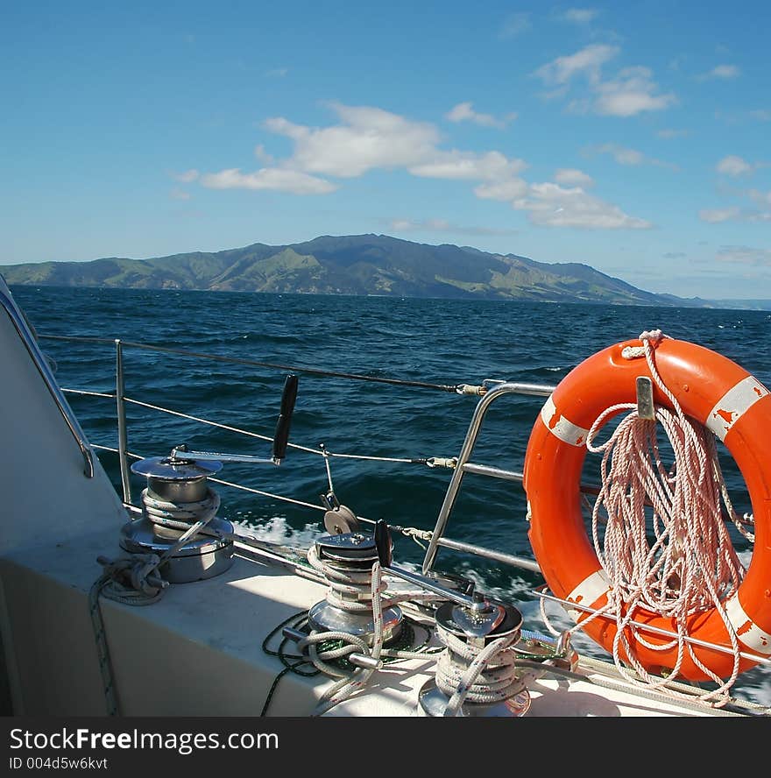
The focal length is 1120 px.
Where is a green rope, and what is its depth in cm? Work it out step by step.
Position in the image: (326, 646)
Endpoints: (266, 653), (429, 635)
Size in pixels = √((429 - 266)² + (653 - 635)²) = 164 px
Actual size ≈ 26.2 cm
Distance = focal length × actual size / size in pixels = 1120 × 26.2 / 164 = 178.9 cm
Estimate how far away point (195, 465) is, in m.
2.086
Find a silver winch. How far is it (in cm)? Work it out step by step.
Position in the image: (194, 506)
Endpoints: (155, 554), (295, 377)
Size in pixels = √((295 - 155)² + (554 - 377)²) = 226 px
Actual size ≈ 41.3 cm
Distance = focal length × actual size / size in pixels = 1120 × 41.3 / 226 = 204.7 cm
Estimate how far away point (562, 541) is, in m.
2.134
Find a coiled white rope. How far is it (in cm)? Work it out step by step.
Position in the image: (674, 527)
Endpoints: (642, 333), (703, 698)
Size in pixels = √((703 - 642)² + (698 - 333)²) = 370 px
Actual size ≈ 66.7 cm
Distance = focal length × actual size / size in pixels = 1120 × 66.7 / 370 = 201.9 cm
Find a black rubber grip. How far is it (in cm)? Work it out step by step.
Position in the image: (285, 417)
Endpoints: (278, 458), (293, 375)
Size in pixels = √((293 - 278)² + (458 - 375)²) = 84 px
Actual size ≈ 15.3 cm
Distance = focal length × actual size / size in pixels = 1120 × 15.3 / 84 = 204.0 cm
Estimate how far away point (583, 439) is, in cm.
212.1
